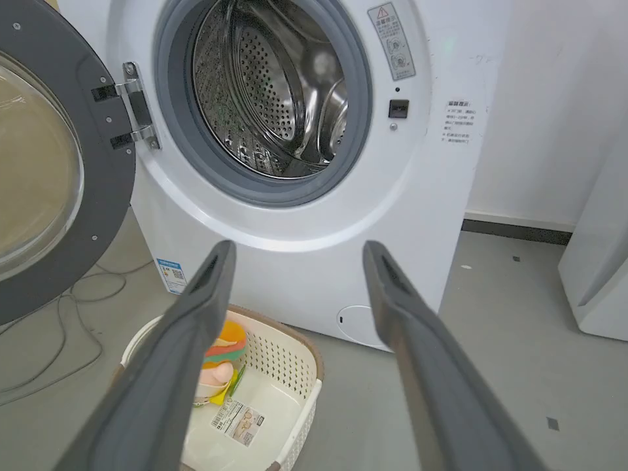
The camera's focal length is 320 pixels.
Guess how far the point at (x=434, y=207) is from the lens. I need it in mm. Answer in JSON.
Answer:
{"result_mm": 434}
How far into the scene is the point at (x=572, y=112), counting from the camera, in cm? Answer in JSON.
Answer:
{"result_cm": 74.2}
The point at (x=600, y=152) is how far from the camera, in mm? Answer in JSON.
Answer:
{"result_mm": 766}
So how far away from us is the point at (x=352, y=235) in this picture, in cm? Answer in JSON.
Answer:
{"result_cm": 50.5}
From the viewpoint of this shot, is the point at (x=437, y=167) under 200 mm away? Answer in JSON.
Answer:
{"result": false}
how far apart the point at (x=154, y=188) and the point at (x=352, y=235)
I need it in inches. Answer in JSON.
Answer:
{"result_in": 15.1}
